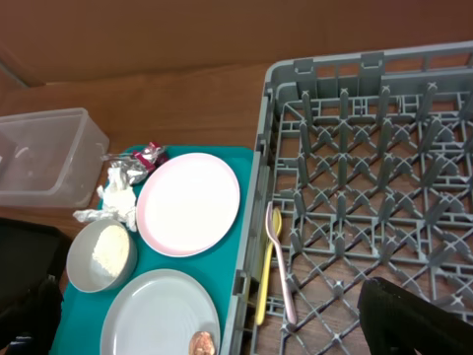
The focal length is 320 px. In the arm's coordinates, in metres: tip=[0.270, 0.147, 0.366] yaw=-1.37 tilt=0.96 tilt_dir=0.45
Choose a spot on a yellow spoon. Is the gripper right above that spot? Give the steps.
Yellow spoon: at (261, 305)
Spot straight below the gripper: (303, 333)
Error right in the picture ≈ -0.045 m
Error up in the picture ≈ 0.033 m
Picture right, in the arm's axes = (cos(yaw), sin(yaw)) = (cos(-1.37), sin(-1.37)) = (0.199, -0.980)
Picture up, in the arm's axes = (-sin(yaw), cos(yaw)) = (0.980, 0.199)
Move = error right × picture right + error up × picture up = -0.045 × (0.199, -0.980) + 0.033 × (0.980, 0.199) = (0.023, 0.051) m
Target = tip + move = (0.270, 0.147) + (0.023, 0.051) = (0.293, 0.198) m
Length of the move = √(0.023² + 0.051²) = 0.056 m
Lined up (within 0.02 m)? 0.056 ≥ 0.02, so no
